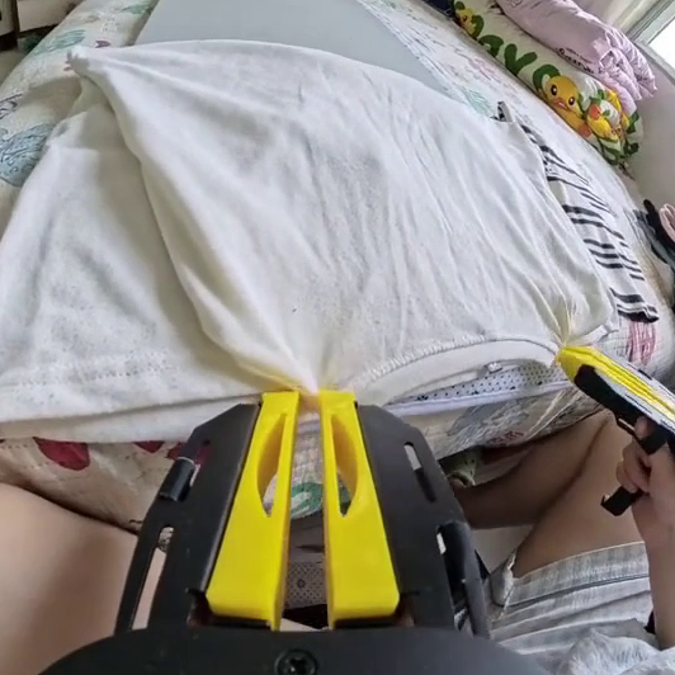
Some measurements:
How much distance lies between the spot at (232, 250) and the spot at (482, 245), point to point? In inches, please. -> 8.2 in
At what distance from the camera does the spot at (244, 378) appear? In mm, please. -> 172 mm
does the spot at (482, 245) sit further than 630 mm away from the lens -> Nope
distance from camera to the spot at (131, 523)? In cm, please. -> 18.2 cm
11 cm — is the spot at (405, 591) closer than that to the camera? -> Yep
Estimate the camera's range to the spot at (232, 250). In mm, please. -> 179 mm
